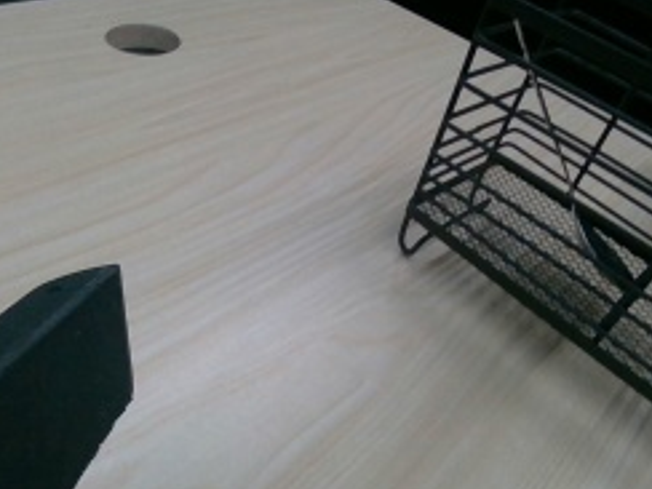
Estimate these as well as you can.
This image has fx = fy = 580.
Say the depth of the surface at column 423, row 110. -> Approximately 15.8 in
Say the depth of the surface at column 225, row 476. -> Approximately 7.5 in
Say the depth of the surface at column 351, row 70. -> Approximately 16.7 in
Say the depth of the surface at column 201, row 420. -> Approximately 8.0 in
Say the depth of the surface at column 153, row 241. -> Approximately 10.4 in
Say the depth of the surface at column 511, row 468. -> Approximately 8.2 in
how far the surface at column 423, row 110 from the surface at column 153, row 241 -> Approximately 8.6 in
